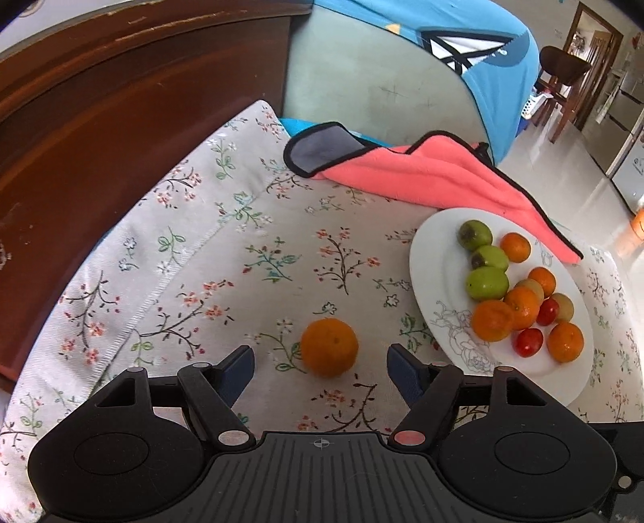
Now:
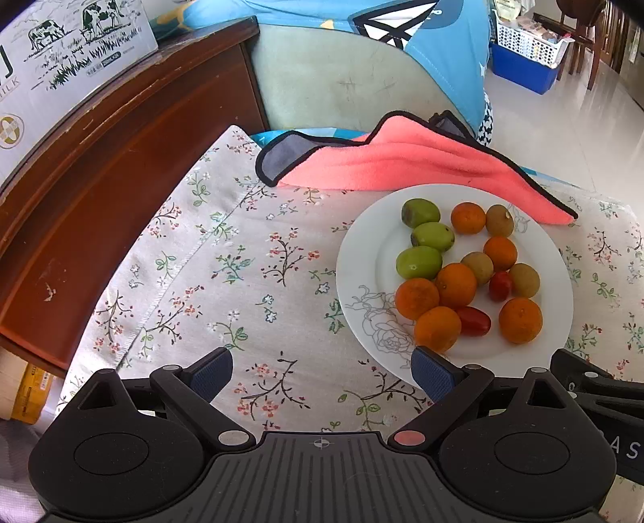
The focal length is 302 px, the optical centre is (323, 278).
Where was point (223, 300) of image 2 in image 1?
[266, 303]
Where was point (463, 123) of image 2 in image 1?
[490, 157]
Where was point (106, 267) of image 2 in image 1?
[87, 235]
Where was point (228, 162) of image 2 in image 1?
[255, 138]
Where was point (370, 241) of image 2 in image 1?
[434, 256]
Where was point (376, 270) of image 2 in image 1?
[445, 286]
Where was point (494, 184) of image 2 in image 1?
[523, 219]
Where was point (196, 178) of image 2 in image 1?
[221, 146]
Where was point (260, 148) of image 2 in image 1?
[288, 133]
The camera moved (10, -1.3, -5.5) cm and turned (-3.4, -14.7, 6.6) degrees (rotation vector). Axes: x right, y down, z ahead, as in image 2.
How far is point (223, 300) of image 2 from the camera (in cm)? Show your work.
Same point in image 1: (266, 303)
Lens distortion: small
Corrected for the turn = (266, 303) rotated by (3.4, 14.7, -6.6) degrees = (346, 287)
Disparity in x = 346 − 223 = 123 px
Pixels from centre = 346 − 323 = 23 px
Depth = (focal length × move right − pixels from centre × move ahead) ÷ disparity = (302 × 10 − 23 × (-5.5)) ÷ 123 = (3020 − (-126.5)) ÷ 123 = 3146.5 ÷ 123 = 25.6 cm
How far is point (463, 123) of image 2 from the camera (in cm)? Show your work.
Same point in image 1: (490, 157)
Lens distortion: too large to triangulate
Estimated depth ≈ 31.2 cm
